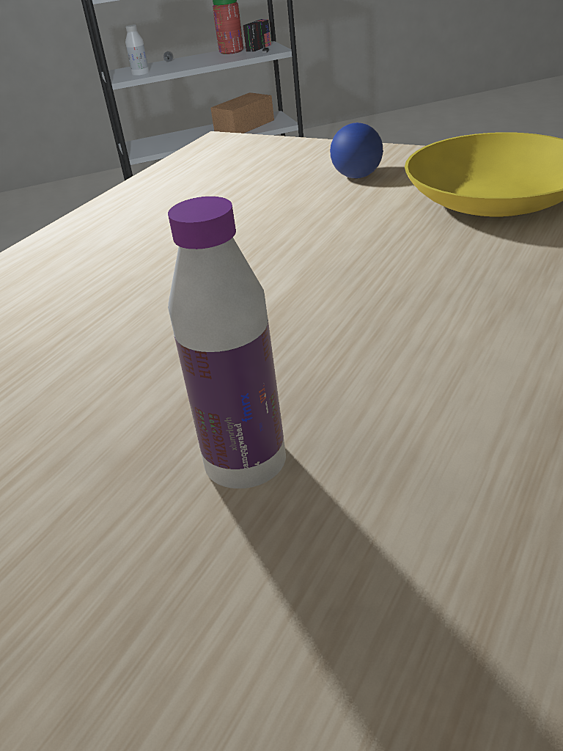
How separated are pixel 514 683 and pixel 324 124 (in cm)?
368.4

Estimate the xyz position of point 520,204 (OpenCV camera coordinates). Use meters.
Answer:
(0.204, -0.146, 0.594)

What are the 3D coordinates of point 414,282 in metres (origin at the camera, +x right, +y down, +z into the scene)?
(0.107, -0.075, 0.562)

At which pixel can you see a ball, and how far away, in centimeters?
[356, 150], 71.9 centimeters

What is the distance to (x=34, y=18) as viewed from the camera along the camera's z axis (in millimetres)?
3003

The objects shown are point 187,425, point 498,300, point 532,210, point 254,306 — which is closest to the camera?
point 254,306

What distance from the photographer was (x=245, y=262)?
1.108ft

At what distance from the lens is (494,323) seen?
0.502m

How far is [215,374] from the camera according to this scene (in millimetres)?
347

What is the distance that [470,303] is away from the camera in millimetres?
527

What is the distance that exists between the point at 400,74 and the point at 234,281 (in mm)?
3725

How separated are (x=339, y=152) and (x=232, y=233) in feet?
1.460

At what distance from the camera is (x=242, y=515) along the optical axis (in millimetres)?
377

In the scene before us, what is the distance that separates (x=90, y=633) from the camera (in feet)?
1.073

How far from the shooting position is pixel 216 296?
0.327m

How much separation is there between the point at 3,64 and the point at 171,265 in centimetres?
295.1

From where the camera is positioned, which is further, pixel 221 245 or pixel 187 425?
pixel 187 425

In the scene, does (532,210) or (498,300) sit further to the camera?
(532,210)
